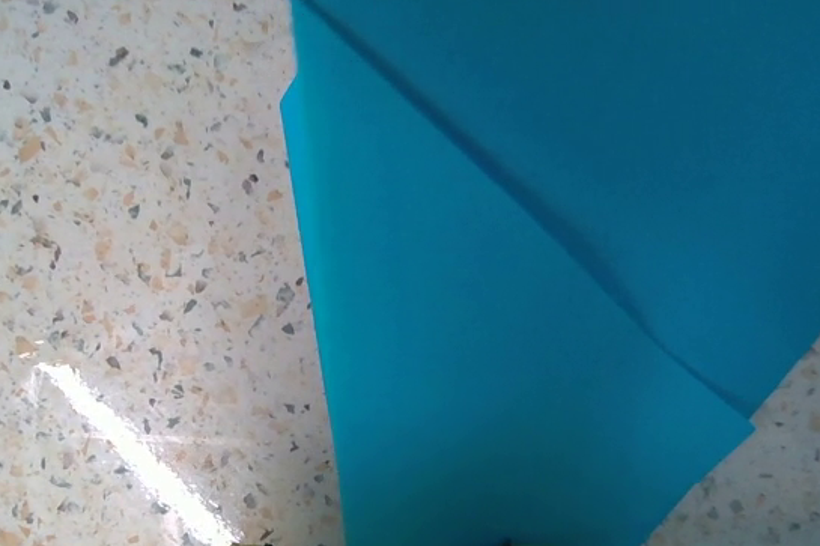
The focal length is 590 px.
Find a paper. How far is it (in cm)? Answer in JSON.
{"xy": [497, 367], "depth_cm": 9.4}
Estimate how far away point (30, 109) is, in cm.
11.2
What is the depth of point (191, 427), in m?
0.11
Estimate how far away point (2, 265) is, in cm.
11.3
